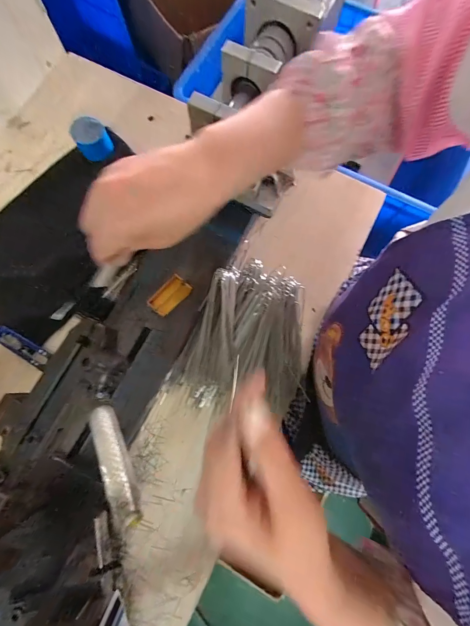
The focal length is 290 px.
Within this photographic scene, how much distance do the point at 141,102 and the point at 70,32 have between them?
85.7 cm

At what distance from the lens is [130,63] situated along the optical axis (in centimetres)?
105.3

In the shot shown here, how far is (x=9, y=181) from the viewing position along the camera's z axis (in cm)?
45.4

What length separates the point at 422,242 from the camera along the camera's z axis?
0.212 meters

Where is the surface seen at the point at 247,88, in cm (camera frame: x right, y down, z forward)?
(1.3, -23.8, 30.5)

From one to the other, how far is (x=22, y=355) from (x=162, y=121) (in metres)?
0.424

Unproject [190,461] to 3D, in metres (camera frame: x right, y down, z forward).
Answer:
(-0.058, 0.194, 0.375)

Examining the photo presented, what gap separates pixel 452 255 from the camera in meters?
0.187

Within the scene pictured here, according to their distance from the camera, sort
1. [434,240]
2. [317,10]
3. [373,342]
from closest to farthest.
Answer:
[434,240]
[373,342]
[317,10]

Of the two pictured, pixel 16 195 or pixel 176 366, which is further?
pixel 16 195

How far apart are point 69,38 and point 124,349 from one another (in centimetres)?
123.8

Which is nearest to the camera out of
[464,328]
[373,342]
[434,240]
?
[464,328]

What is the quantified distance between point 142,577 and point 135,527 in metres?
0.054

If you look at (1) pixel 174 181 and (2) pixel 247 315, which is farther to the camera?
(2) pixel 247 315

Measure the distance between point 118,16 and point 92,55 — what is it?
0.606 ft

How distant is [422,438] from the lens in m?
0.170

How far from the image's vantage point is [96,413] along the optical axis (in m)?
0.216

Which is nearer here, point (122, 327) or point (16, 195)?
point (122, 327)

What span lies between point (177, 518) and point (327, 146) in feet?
1.420

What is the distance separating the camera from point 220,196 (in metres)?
0.222

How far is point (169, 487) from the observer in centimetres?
36.6

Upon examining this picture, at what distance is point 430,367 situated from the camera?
0.173m

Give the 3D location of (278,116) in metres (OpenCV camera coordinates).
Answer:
(0.033, -0.147, 0.216)
